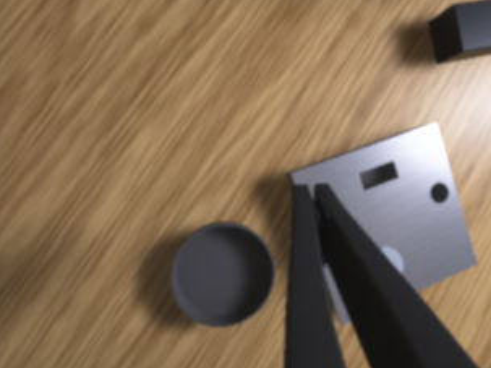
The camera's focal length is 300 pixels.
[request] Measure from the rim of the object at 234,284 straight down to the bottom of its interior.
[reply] About 0.6 inches
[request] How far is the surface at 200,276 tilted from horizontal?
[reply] About 0°
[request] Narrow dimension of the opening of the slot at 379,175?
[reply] About 0.6 inches
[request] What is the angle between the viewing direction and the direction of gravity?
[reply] About 6°
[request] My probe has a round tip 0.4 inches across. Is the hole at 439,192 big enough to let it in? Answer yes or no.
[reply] Yes
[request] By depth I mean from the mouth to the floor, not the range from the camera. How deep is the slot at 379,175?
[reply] About 0.8 inches
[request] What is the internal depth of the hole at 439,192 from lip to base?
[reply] About 0.6 inches
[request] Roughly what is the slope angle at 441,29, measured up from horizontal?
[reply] About 90°
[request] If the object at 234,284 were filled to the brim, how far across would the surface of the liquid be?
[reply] About 2.9 inches
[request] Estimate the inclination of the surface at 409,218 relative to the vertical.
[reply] About 90°
